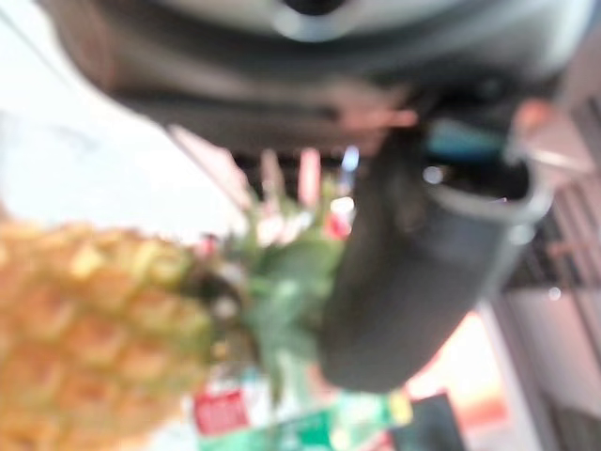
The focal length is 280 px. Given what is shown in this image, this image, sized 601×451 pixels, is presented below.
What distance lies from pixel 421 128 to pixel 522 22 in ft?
0.06

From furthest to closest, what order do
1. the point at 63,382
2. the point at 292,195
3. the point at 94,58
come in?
the point at 292,195 > the point at 63,382 > the point at 94,58

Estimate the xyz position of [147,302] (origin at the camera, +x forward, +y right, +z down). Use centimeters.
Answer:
(8.8, -5.1, 2.0)

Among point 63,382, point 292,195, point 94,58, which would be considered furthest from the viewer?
point 292,195

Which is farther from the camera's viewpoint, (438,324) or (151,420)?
(151,420)

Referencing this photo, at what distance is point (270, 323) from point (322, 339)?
1.9cm

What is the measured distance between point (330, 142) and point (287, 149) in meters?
0.01

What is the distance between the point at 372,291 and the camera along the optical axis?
63 mm

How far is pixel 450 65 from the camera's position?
0.05 metres

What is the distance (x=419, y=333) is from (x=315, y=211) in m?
0.06

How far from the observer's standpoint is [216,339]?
0.314 feet

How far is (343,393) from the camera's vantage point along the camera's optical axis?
3.23 inches

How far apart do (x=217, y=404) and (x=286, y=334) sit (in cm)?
19.5

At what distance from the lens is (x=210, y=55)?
0.04 meters

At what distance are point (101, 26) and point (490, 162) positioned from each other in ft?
0.22

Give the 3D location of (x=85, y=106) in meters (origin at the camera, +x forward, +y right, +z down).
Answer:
(0.198, -0.158, -0.090)

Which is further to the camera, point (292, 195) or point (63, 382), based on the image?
point (292, 195)

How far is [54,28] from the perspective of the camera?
48 mm

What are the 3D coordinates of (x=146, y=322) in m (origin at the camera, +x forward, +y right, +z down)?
(0.086, -0.051, 0.026)

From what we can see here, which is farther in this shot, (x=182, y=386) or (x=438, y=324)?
(x=182, y=386)

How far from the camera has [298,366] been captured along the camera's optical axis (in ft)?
0.29

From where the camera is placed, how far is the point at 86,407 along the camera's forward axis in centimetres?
7.8

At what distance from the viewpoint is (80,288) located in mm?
82
